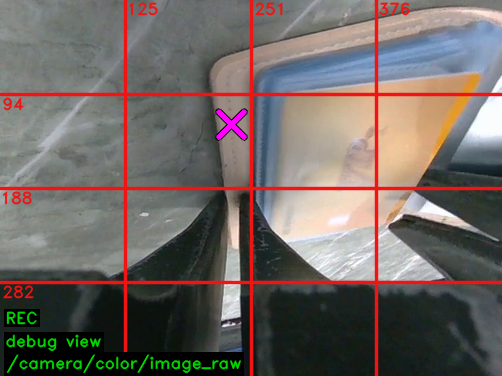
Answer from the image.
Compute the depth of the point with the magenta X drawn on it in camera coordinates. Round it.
The point with the magenta X drawn on it is at a depth of 12 centimeters.
